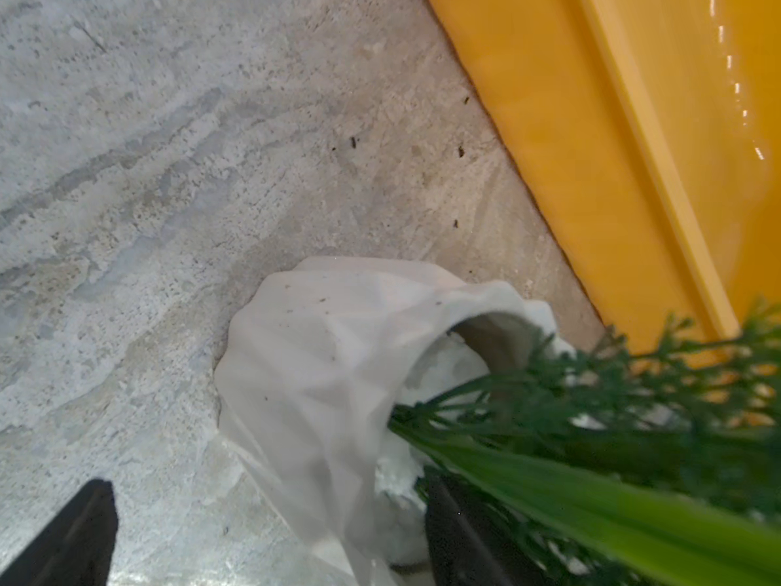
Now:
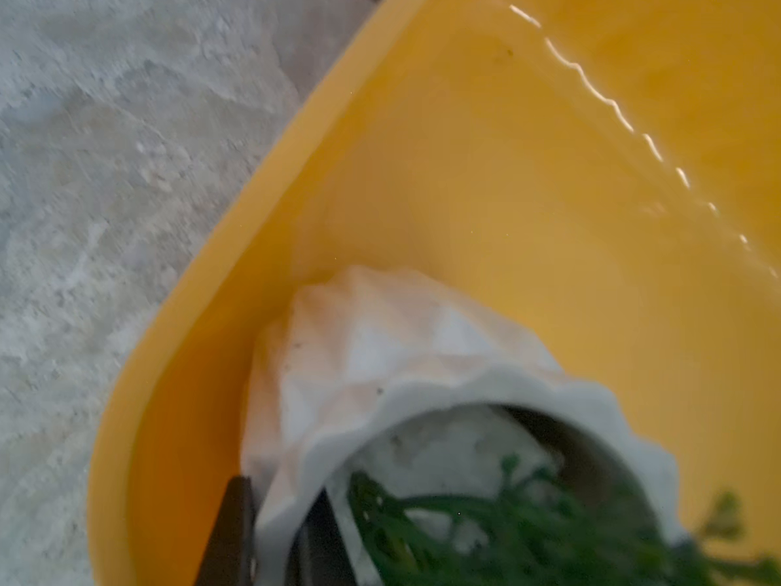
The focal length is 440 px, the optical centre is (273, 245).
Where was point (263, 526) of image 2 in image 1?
moved
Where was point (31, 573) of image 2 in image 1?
[297, 32]
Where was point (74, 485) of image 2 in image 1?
out of view
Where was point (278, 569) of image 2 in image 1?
moved
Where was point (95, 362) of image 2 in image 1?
out of view
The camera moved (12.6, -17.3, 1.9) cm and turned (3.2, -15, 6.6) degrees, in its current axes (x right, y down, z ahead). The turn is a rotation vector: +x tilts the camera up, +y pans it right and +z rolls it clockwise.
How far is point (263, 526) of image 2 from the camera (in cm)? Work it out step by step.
Match in image 1: it moved, so can't triangulate
Depth: about 7.4 cm
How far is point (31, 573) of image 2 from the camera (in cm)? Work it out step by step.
Match in image 1: (297, 32)
Lens distortion: small, but non-square pixels can throw off triangulation
Depth: about 14.7 cm
